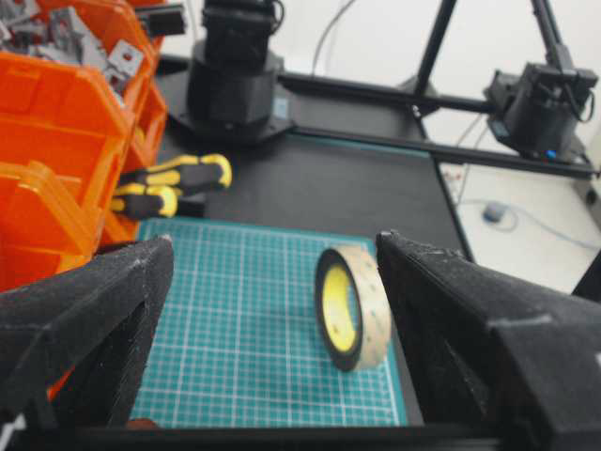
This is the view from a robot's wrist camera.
(1) Need to know how much deeper the surface at (x=537, y=245) is than the surface at (x=391, y=350). I need it in millimeters.
Solution: Close to 1450 mm.
(2) How far away from the viewer does the surface at (x=130, y=154) sit? I need it in millimeters.
Solution: I'd say 507 mm.
(3) Give an estimate of the distance between the surface at (x=130, y=154) and the green mat seen at (x=245, y=329). I need it in millimeters.
Solution: That's roughly 212 mm.
(4) Okay, the surface at (x=110, y=73) versus the green mat seen at (x=245, y=329): which one's closer to the camera?
Solution: The surface at (x=110, y=73) is closer to the camera.
(5) Estimate how far from the lens the surface at (x=312, y=116) is. I need it in millimeters.
Solution: 958 mm or so.
(6) Estimate the real-world distance between the surface at (x=484, y=240) and the surface at (x=537, y=245). I need it in millimeters.
Solution: Roughly 199 mm in a straight line.
(7) So which is further, the surface at (x=484, y=240) or the surface at (x=477, y=408)?
Solution: The more distant is the surface at (x=484, y=240).
(8) Give me the direct distance from the surface at (x=312, y=116) to the surface at (x=477, y=408). I need it in millimeters.
Solution: Just about 861 mm.
